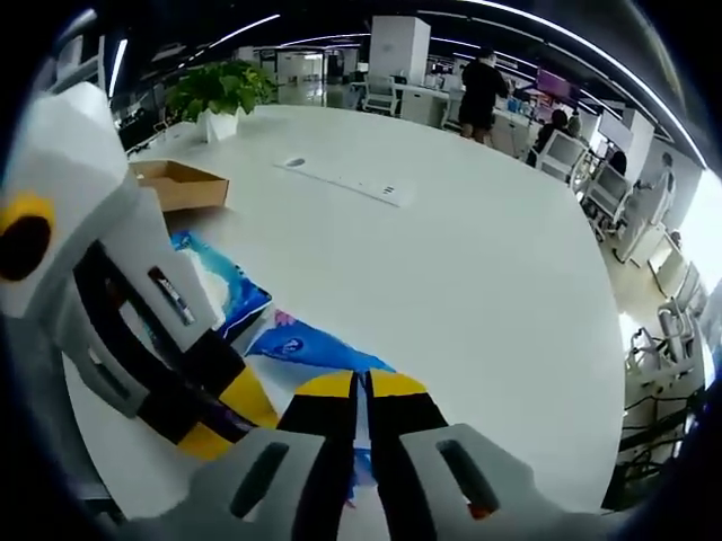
[request] Compare the surface at (362, 325) with the potted plant located at (221, 95): which one is closer to the camera?
Options: the potted plant located at (221, 95) | the surface at (362, 325)
[reply] the surface at (362, 325)
[request] The surface at (285, 73) or the tabletop located at (473, 294), farther from camera?
Options: the tabletop located at (473, 294) | the surface at (285, 73)
[reply] the surface at (285, 73)
[request] For this image, determine the depth of the surface at (433, 104).
Options: 145.8 cm | 229.5 cm | 568.1 cm | 361.0 cm
[reply] 229.5 cm
[request] For this image, determine the depth of the surface at (333, 72).
Options: 864.7 cm | 423.8 cm | 101.8 cm | 207.7 cm
[reply] 423.8 cm
